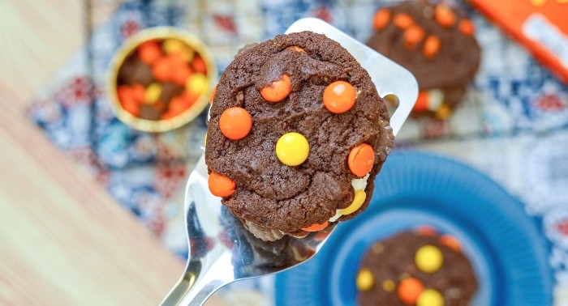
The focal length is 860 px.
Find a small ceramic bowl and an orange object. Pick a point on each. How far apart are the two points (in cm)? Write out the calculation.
Small ceramic bowl: at (161, 79), depth ≈ 47.7 cm
Orange object: at (361, 159), depth ≈ 30.4 cm
Difference in the image plane ≈ 10.4 cm
Depth difference = 47.7 - 30.4 = 17.3 cm
Total distance = √(difference in the image plane² + depth difference²) = √(10.4² + 17.3²) = 20.2 cm
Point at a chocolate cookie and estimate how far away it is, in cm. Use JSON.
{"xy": [294, 135], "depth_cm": 30.6}
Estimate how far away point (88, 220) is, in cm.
47.5
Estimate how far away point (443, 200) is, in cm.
46.0
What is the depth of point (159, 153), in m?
0.487
